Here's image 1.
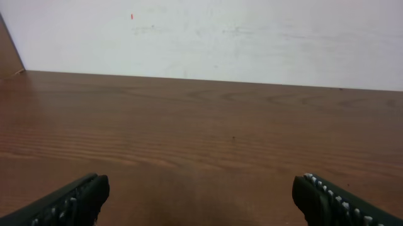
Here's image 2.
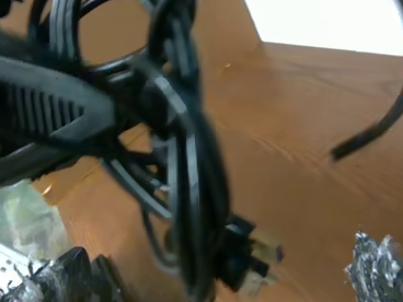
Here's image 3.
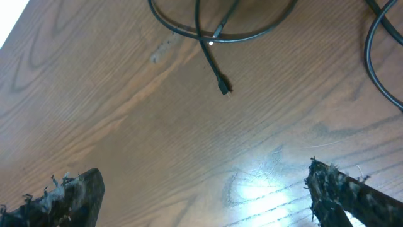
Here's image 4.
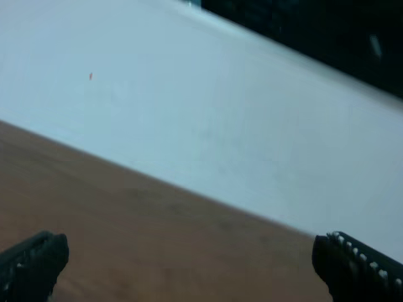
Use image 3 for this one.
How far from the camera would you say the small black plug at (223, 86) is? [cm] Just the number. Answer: 30.3
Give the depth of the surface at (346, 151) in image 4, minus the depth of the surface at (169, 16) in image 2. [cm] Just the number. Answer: 50.4
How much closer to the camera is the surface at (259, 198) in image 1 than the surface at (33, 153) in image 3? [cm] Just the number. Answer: 20.8
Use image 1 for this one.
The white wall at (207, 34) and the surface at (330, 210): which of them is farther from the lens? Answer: white wall at (207, 34)
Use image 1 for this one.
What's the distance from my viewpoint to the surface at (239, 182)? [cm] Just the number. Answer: 30.1
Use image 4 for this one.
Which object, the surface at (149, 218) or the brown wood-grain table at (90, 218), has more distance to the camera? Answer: surface at (149, 218)
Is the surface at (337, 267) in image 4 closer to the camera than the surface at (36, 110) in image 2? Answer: yes
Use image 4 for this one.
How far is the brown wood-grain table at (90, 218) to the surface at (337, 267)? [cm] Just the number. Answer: 41.8
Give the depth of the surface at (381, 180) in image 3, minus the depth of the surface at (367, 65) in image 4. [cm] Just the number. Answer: -37.4
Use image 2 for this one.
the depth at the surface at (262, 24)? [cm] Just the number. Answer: 109.4
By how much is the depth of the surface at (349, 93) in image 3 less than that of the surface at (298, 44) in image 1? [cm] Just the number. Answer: 30.5
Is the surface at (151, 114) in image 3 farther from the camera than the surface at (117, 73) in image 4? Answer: no
